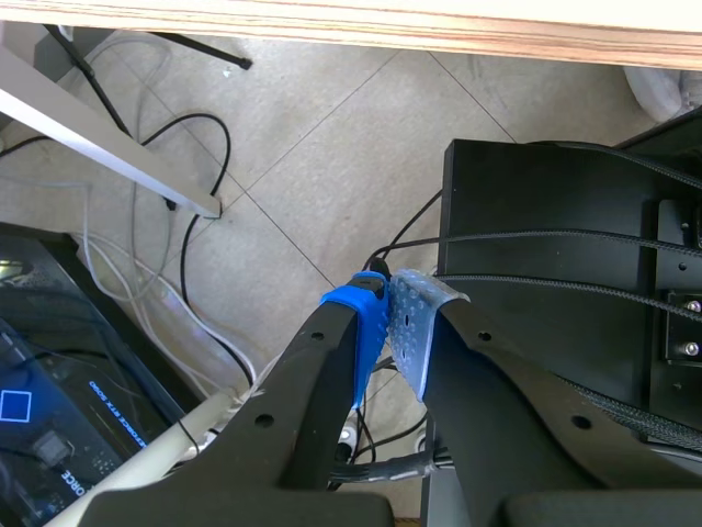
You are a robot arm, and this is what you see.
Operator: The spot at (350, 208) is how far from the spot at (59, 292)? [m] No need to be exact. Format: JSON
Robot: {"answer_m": 0.52}
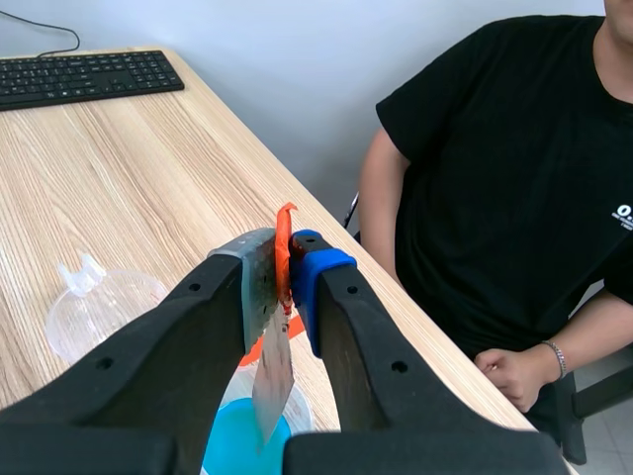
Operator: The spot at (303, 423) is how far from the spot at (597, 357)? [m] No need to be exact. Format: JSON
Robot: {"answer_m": 0.56}
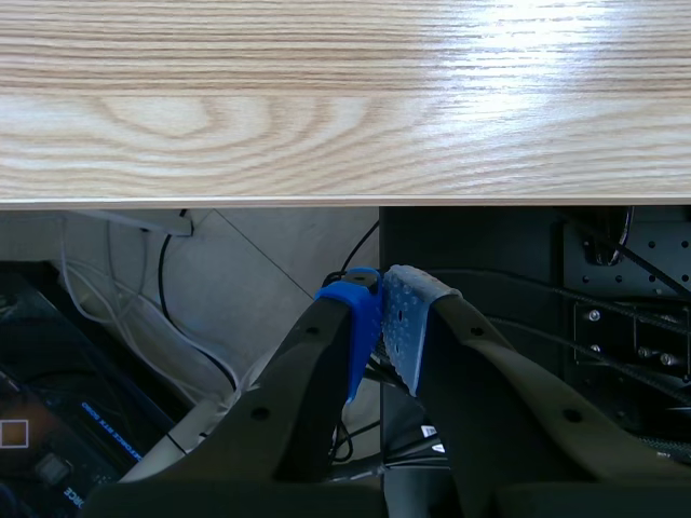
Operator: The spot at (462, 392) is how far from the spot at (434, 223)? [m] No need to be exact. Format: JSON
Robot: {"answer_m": 0.30}
